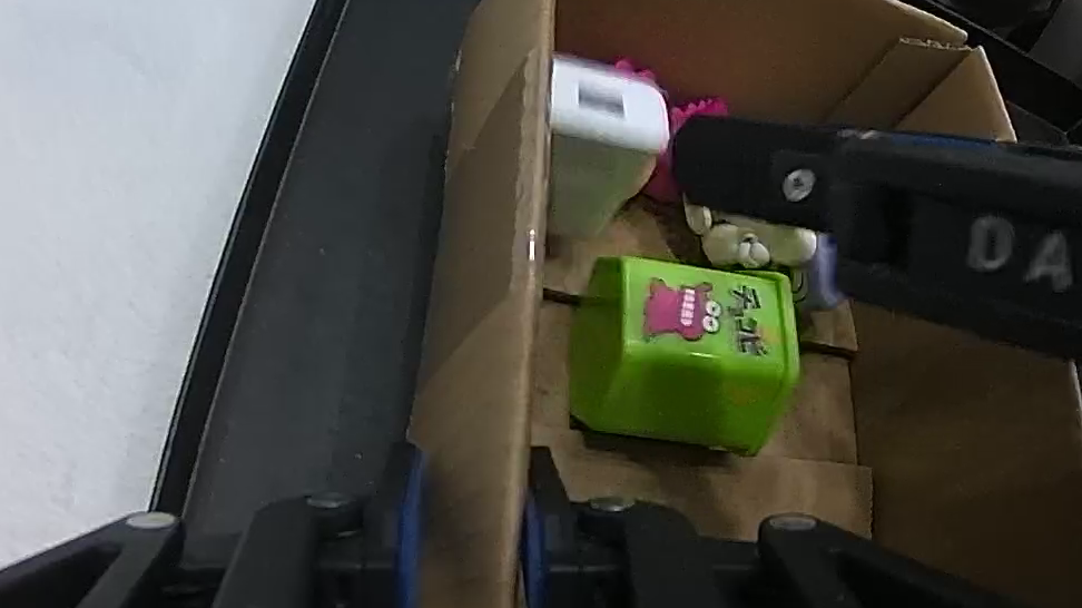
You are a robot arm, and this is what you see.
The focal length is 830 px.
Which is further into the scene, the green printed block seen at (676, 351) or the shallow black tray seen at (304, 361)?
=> shallow black tray
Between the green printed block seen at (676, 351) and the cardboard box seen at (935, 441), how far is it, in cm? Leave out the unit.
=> 8.6
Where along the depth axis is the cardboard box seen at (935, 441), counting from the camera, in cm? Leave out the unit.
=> 20.2
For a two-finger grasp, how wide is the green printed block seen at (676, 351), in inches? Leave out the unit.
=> 2.3
